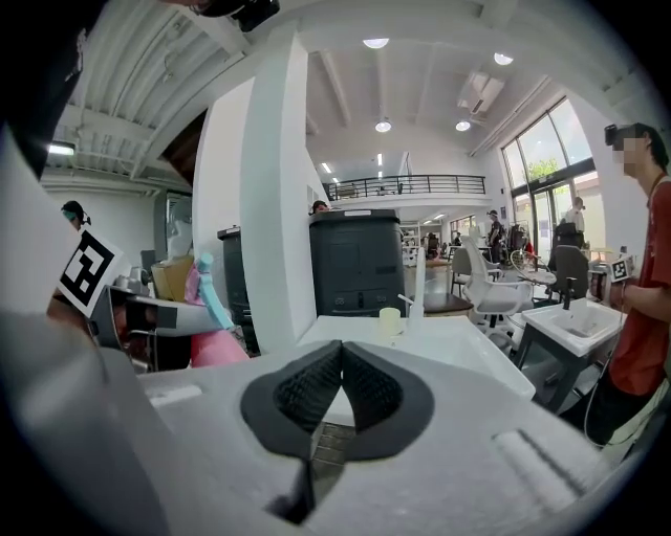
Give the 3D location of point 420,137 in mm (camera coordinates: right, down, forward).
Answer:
(3092, -4757, 4556)

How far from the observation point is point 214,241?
1.128 m

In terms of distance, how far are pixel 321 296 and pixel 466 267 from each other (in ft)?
4.590

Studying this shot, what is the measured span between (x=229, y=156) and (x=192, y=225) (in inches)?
29.24

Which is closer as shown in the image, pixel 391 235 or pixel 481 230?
pixel 391 235

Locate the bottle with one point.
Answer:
(215, 339)

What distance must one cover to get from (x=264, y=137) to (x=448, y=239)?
24.396ft

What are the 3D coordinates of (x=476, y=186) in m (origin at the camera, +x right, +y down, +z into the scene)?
(5.237, -2.957, 4.483)

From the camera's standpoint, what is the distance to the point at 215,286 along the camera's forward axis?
112.8 cm

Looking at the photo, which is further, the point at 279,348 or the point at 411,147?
the point at 411,147

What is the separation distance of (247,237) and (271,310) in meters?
0.314

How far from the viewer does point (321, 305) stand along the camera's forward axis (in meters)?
0.868

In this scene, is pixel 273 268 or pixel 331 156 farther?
pixel 331 156

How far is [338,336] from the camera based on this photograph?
1.982 feet

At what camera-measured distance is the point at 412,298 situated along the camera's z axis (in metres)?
1.154

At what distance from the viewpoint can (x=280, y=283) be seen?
578 mm

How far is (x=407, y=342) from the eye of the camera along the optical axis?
1.756ft

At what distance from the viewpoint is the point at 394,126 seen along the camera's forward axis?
443.8 centimetres
